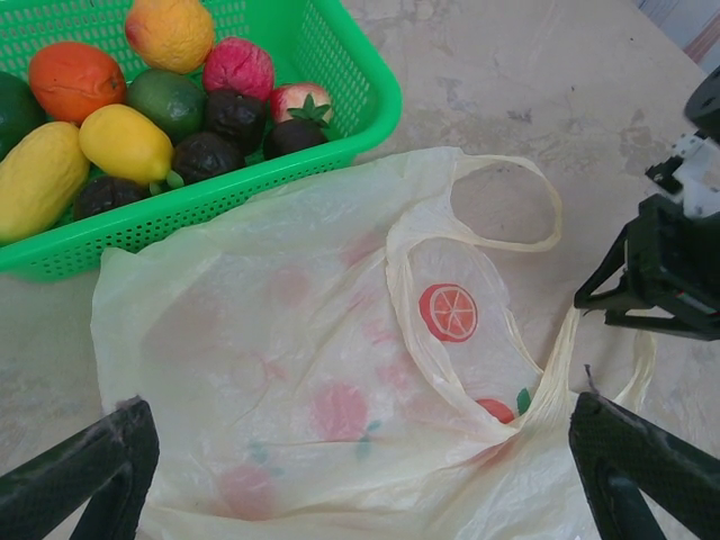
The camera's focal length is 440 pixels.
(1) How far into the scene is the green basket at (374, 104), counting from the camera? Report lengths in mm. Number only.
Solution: 381
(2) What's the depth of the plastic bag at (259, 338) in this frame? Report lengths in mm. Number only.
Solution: 357
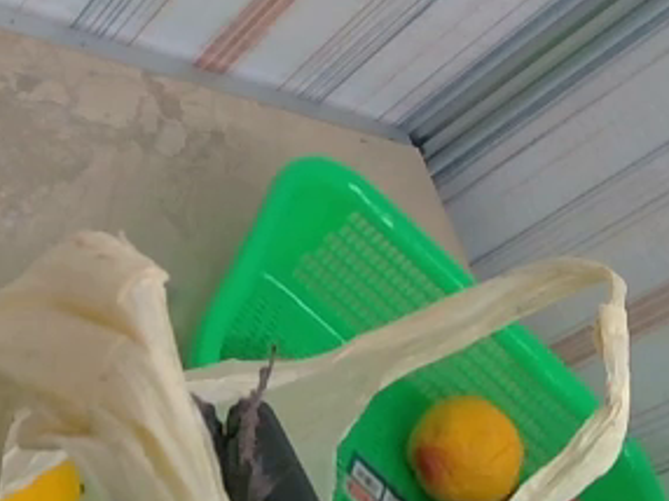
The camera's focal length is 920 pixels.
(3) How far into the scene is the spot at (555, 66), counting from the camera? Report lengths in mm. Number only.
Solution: 896
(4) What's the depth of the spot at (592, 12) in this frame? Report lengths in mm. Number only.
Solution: 863
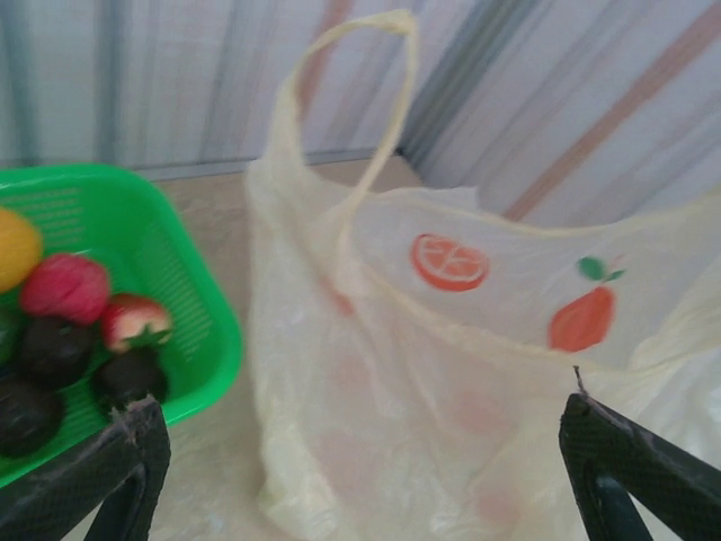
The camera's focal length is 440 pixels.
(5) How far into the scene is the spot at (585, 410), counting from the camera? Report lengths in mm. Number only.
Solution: 87
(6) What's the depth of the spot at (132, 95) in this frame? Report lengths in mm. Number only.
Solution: 504
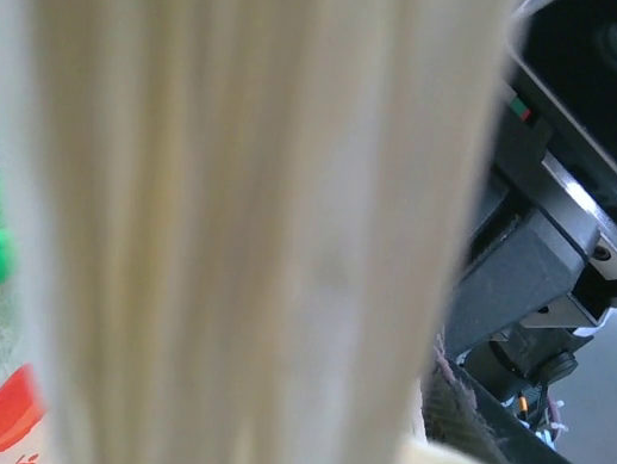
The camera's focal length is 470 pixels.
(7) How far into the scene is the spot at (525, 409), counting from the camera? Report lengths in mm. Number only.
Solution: 531
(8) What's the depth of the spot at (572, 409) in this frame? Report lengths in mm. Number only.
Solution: 568
